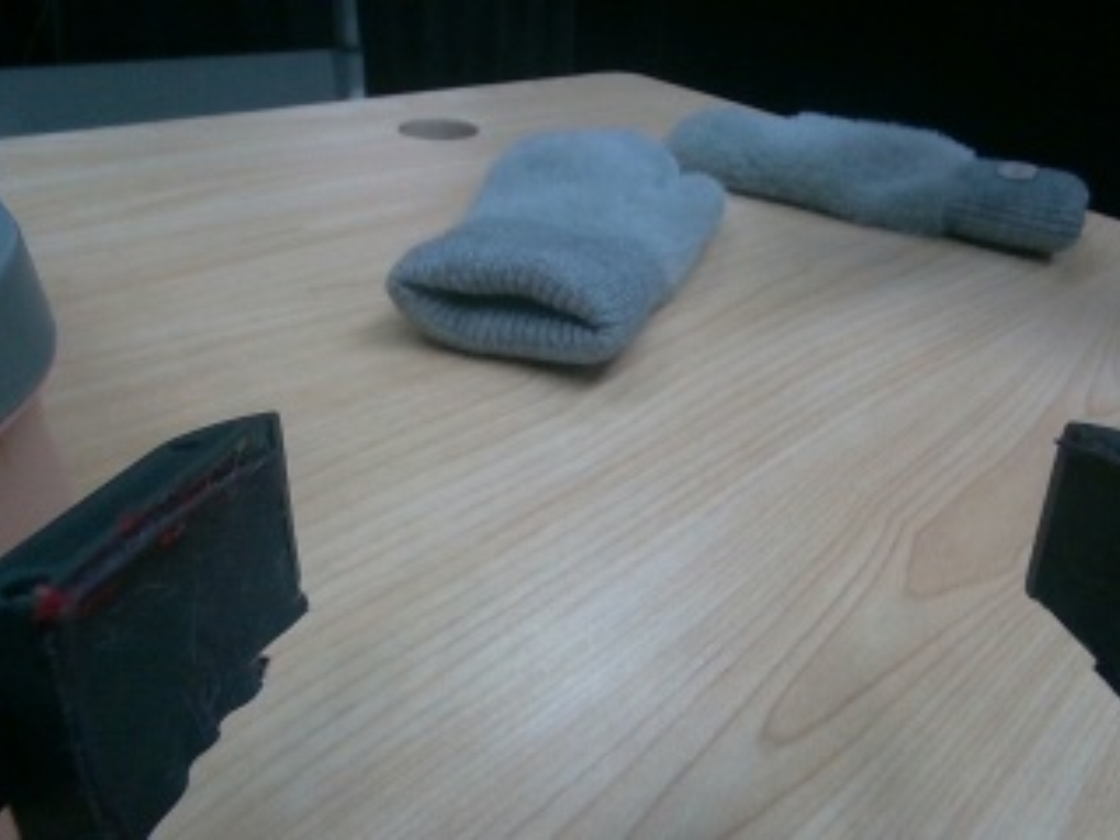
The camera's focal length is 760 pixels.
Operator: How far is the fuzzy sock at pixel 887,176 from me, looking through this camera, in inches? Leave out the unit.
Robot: 15.4
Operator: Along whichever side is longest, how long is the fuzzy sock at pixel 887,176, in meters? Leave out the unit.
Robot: 0.212
